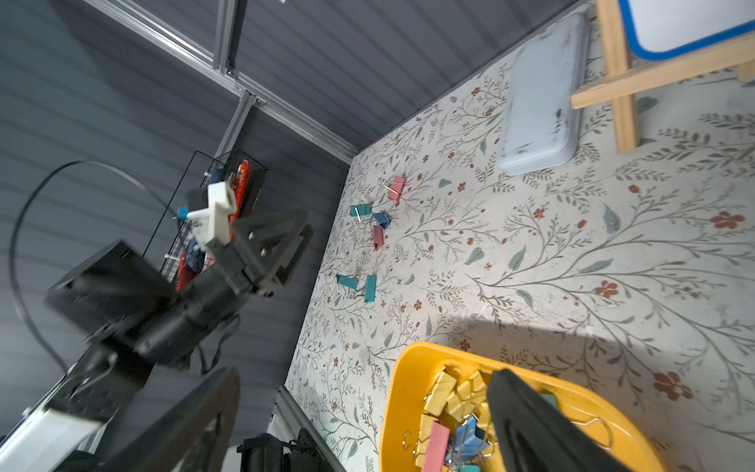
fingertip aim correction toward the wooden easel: 21.3 cm to the right, 9.3 cm up
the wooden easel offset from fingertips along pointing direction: 18.4 cm
